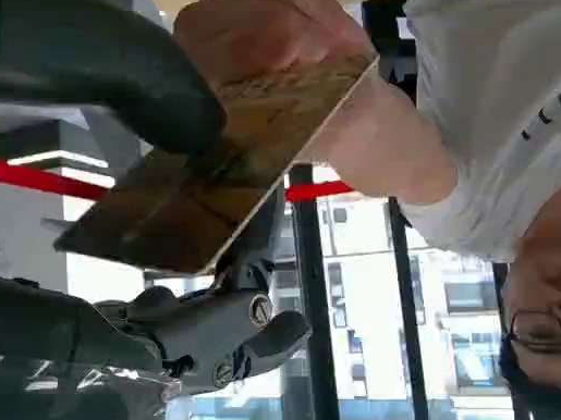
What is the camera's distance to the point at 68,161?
124.46 inches

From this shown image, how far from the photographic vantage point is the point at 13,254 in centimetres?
293.2

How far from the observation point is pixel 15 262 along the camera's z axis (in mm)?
2924

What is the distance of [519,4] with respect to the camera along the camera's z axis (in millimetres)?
731

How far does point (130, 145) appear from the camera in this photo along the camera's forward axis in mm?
1249

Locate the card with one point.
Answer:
(219,169)

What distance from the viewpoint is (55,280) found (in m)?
2.926
